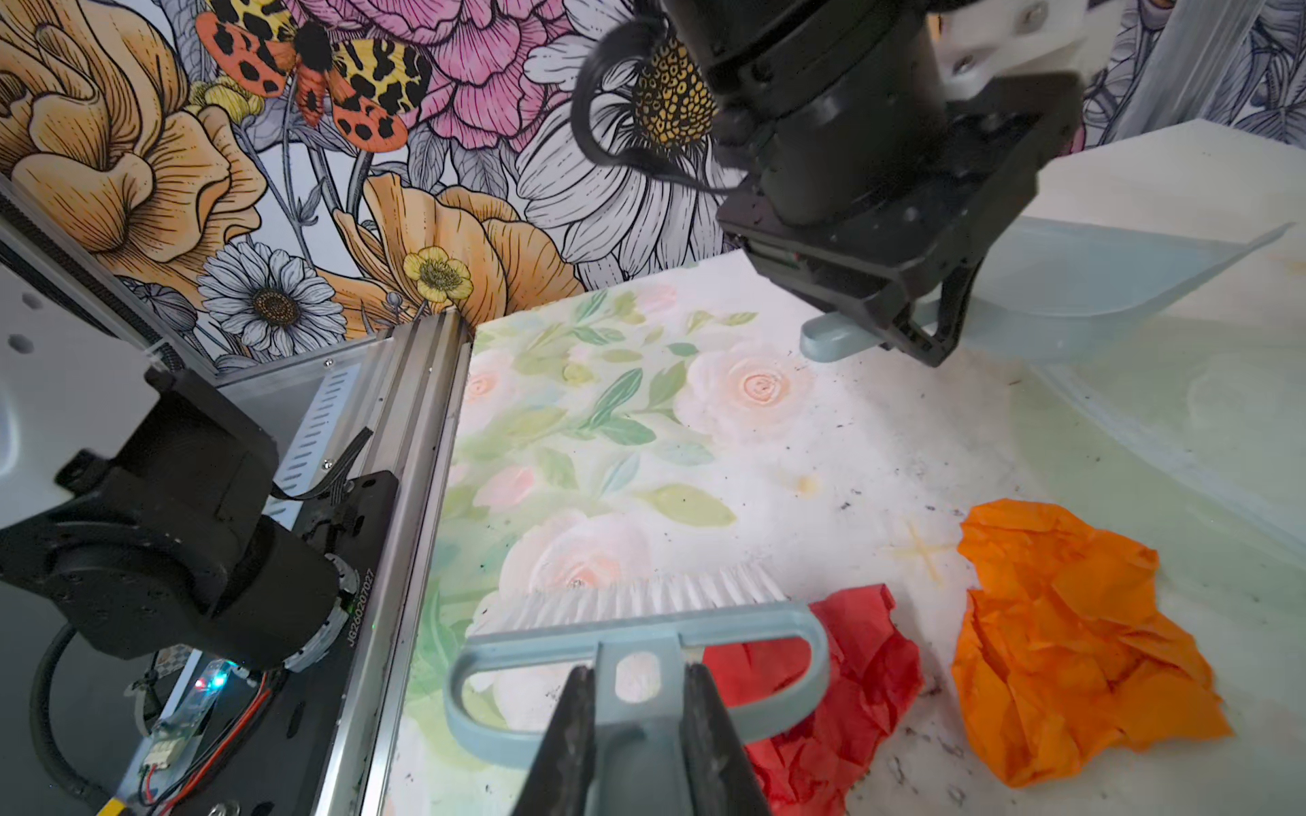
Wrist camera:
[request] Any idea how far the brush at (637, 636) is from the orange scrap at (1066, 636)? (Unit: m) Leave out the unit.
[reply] 0.181
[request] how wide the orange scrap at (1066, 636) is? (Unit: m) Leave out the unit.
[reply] 0.087
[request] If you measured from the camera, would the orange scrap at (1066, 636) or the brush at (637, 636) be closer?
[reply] brush
